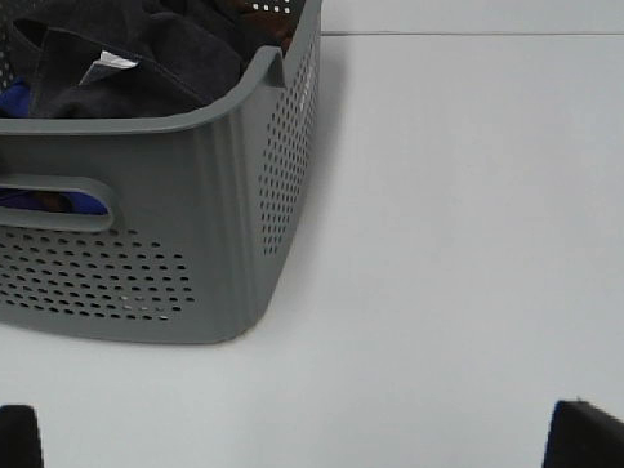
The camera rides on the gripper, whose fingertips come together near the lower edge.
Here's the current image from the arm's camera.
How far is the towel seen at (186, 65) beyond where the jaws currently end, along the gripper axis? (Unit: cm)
42.3 centimetres along the approach axis.

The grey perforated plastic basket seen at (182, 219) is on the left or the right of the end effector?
That's left.

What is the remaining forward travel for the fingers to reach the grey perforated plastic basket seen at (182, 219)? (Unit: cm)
Approx. 22.7 centimetres.

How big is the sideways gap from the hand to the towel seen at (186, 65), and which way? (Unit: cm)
It comes to 7.8 centimetres to the left.

